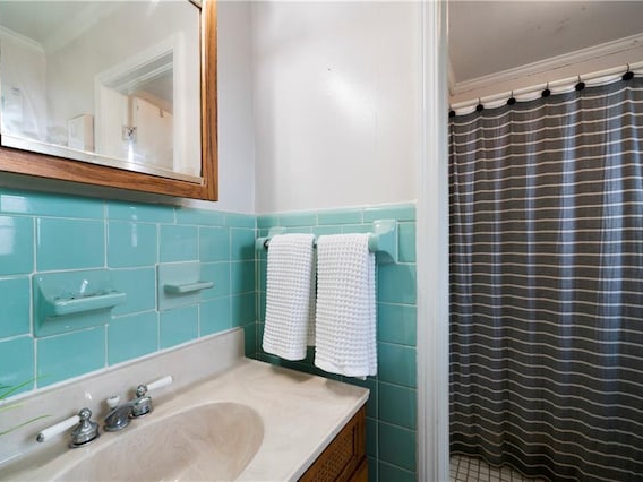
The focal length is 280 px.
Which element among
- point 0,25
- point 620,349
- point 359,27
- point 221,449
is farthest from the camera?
point 620,349

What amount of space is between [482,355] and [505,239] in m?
0.62

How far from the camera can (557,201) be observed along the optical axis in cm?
125

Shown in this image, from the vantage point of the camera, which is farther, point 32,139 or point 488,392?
point 488,392

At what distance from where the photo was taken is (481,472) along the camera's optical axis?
4.50ft

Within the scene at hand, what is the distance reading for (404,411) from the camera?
0.74m

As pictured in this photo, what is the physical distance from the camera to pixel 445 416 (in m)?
0.72

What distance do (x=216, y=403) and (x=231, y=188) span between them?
62 cm

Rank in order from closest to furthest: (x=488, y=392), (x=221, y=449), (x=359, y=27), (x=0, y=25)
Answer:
(x=0, y=25) → (x=221, y=449) → (x=359, y=27) → (x=488, y=392)

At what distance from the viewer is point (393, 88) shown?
2.50 feet

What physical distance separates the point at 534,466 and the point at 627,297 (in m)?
0.92

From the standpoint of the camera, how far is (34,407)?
0.54 metres

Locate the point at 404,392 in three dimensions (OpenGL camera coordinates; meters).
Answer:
(0.23, -0.41, -0.74)

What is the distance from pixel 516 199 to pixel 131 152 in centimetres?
157

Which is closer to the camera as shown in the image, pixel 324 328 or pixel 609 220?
pixel 324 328

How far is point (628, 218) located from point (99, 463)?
1897 mm

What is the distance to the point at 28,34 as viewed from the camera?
0.54 m

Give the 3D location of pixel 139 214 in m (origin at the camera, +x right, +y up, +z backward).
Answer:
(-0.44, 0.06, -0.70)

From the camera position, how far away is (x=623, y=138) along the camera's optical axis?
1.13 meters

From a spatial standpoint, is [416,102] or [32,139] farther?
[416,102]

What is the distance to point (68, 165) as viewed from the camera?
21.9 inches

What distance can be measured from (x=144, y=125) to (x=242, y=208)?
0.36 m

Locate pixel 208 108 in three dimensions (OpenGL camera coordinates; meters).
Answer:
(-0.32, 0.38, -0.80)
